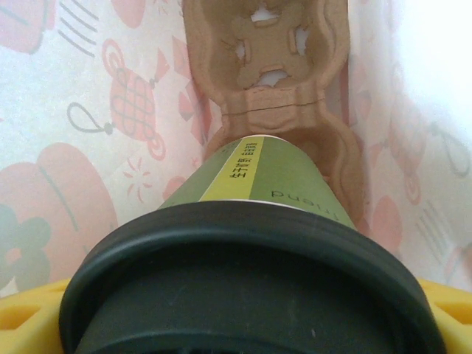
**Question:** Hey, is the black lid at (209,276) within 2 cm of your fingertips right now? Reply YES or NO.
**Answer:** NO

